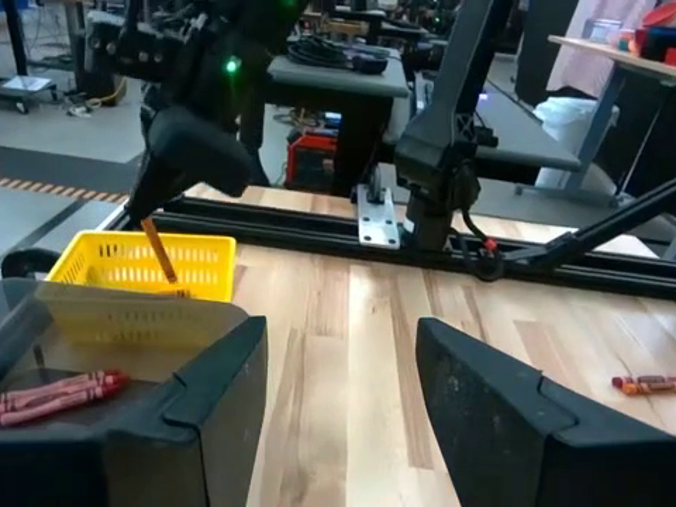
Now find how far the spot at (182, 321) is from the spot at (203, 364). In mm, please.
278 mm
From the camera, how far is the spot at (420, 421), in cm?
36.1 cm
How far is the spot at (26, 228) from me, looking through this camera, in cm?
201.8 cm
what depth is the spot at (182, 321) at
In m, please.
0.336 m
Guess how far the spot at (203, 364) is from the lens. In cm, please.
7.7 cm
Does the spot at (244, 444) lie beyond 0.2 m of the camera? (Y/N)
N
